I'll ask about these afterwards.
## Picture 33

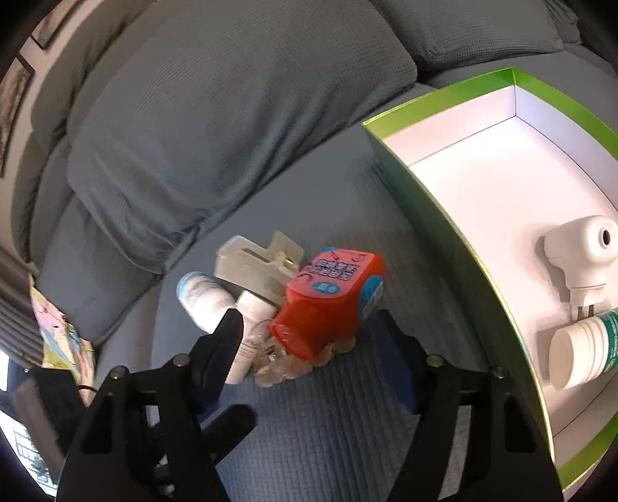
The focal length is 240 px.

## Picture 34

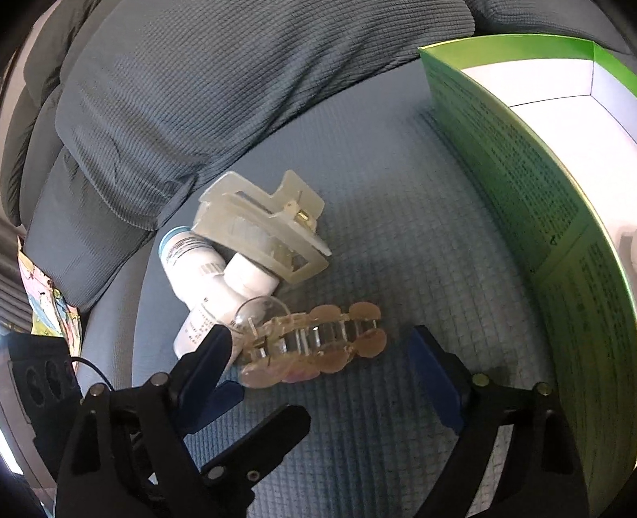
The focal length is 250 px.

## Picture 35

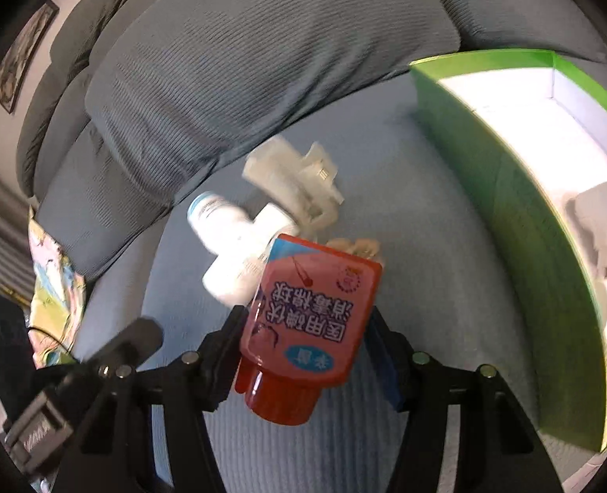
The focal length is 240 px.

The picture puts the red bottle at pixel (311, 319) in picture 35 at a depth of 0.094 m.
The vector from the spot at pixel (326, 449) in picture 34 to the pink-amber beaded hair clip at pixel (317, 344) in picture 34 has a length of 0.066 m.
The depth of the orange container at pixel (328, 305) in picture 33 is 0.134 m.
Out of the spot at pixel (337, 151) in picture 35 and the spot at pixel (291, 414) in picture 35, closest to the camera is the spot at pixel (291, 414) in picture 35.
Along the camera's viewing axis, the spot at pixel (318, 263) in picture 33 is 0.168 m out.
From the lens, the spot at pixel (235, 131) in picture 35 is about 0.347 m away.
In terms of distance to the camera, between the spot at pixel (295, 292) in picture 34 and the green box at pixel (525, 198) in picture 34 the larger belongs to the spot at pixel (295, 292) in picture 34.
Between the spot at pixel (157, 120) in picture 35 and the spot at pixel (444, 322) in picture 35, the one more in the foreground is the spot at pixel (444, 322) in picture 35.
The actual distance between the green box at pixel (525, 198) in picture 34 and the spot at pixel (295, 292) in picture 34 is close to 0.144 m.
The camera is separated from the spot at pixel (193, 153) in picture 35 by 0.370 m.
